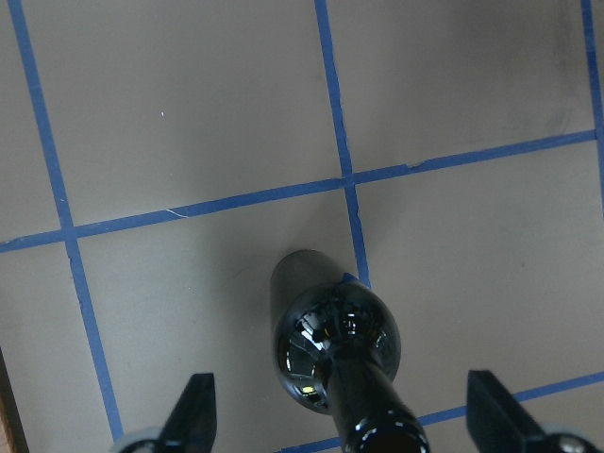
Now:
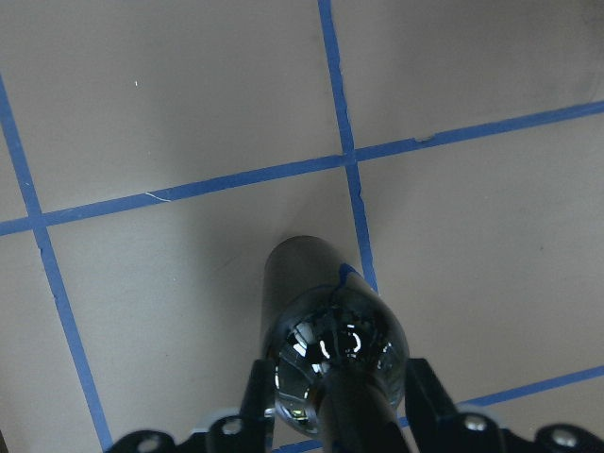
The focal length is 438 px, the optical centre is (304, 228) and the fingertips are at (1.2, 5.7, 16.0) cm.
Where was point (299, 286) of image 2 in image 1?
[304, 286]
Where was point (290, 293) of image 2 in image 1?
[295, 292]
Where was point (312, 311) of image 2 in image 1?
[317, 303]
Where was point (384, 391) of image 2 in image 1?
[381, 367]
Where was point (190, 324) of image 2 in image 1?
[201, 330]
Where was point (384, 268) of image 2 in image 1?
[379, 281]
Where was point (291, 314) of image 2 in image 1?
[298, 307]
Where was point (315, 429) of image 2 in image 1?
[322, 400]
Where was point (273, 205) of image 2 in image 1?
[279, 222]
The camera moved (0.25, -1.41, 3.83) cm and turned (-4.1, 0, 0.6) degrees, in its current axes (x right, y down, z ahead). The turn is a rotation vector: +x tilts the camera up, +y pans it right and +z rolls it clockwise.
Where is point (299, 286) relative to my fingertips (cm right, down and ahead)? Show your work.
Same point in image 1: (304, 286)
Lens distortion: small
With the camera's turn undone = (304, 286) rotated by (4.1, 0, -0.6) degrees = (304, 254)
Shift in y = 254 - 286 = -32 px
Pixels from centre = 254 - 228 = 26 px
Depth = (focal length * move down - pixels from centre * move ahead) / shift = (438 * (-1.41) - 26 * 3.83) / (-32) = (-617.58 - 99.58) / (-32) = -717.16 / (-32) = 22.4 cm
Right of the camera = (x - centre x) * depth / focal length = (299 - 304) * 22.4 / 438 = -0.3 cm
Down from the camera = (y - centre y) * depth / focal length = (286 - 228) * 22.4 / 438 = 3.0 cm
Offset = (right, down, depth) - fingertips = (-0.3, 3.0, 22.4) - (1.2, 5.7, 16.0) = (-1.5, -2.7, 6.4) cm
Between the fingers? no
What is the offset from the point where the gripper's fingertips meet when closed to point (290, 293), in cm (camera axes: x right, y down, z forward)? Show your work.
Same point in image 1: (295, 292)
Lens distortion: small
With the camera's turn undone = (295, 292) rotated by (4.1, 0, -0.6) degrees = (296, 260)
Shift in y = 260 - 293 = -33 px
Pixels from centre = 260 - 228 = 32 px
Depth = (focal length * move down - pixels from centre * move ahead) / shift = (438 * (-1.41) - 32 * 3.83) / (-33) = (-617.58 - 122.56) / (-33) = -740.14 / (-33) = 22.4 cm
Right of the camera = (x - centre x) * depth / focal length = (290 - 304) * 22.4 / 438 = -0.7 cm
Down from the camera = (y - centre y) * depth / focal length = (293 - 228) * 22.4 / 438 = 3.3 cm
Offset = (right, down, depth) - fingertips = (-0.7, 3.3, 22.4) - (1.2, 5.7, 16.0) = (-1.9, -2.4, 6.4) cm
Between the fingers? no
